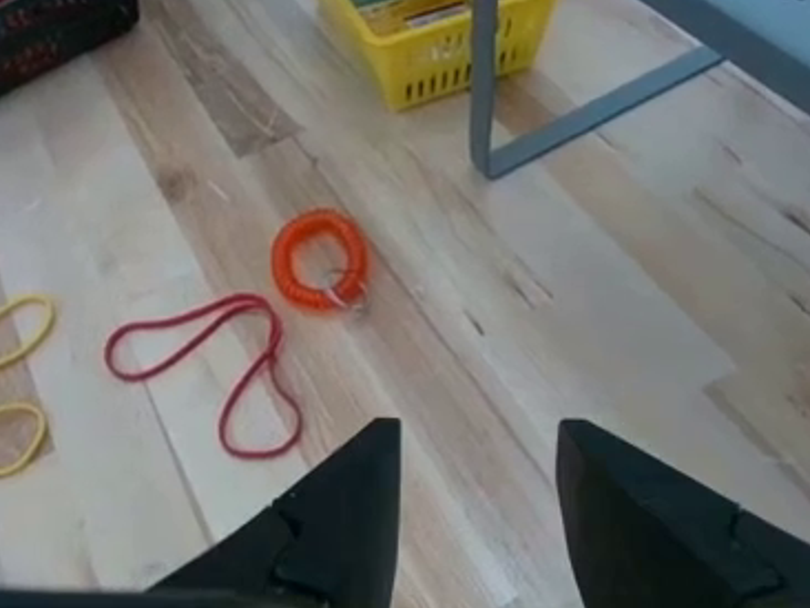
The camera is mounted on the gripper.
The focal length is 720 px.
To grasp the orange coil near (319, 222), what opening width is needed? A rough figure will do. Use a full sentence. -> A gripper closing on the orange coil near (319, 222) needs an opening of about 0.04 meters.
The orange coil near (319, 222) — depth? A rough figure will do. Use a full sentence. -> The orange coil near (319, 222) appears at a camera distance of 0.35 meters.
